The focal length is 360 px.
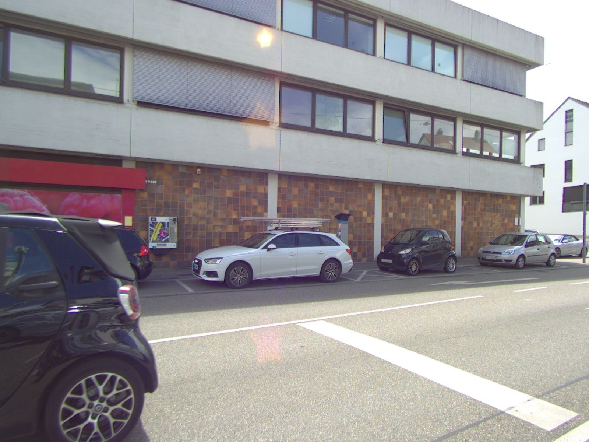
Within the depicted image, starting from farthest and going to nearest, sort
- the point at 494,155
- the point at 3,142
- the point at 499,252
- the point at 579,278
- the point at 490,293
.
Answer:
the point at 494,155, the point at 499,252, the point at 579,278, the point at 3,142, the point at 490,293

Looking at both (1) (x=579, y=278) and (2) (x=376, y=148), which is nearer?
(1) (x=579, y=278)

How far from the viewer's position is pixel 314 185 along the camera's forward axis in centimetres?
1510

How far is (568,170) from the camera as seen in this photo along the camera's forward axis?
4317 centimetres

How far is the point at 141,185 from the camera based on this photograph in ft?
38.4

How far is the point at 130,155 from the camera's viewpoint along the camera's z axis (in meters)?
11.8

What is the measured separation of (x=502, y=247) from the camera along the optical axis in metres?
15.6

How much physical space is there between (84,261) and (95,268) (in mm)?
98

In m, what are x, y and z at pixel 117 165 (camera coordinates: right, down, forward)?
(-5.66, -1.70, 11.37)

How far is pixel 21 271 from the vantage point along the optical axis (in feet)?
7.75

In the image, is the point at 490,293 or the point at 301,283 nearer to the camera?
the point at 490,293

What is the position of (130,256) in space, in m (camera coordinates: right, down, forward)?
(-1.15, 0.24, 2.50)

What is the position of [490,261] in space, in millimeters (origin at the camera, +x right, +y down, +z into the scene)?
(8865, 1779, 16872)

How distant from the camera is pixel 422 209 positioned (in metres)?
18.0

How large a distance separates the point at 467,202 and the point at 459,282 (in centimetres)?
1040

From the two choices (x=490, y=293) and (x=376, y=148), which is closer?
(x=490, y=293)

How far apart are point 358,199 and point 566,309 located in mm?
9902

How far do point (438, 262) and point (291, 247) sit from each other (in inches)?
245

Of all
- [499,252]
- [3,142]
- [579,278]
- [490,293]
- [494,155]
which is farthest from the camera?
[494,155]

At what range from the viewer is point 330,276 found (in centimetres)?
1043

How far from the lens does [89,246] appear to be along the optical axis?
267 centimetres

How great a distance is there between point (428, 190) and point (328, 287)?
36.3ft

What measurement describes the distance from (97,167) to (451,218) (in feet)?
53.2
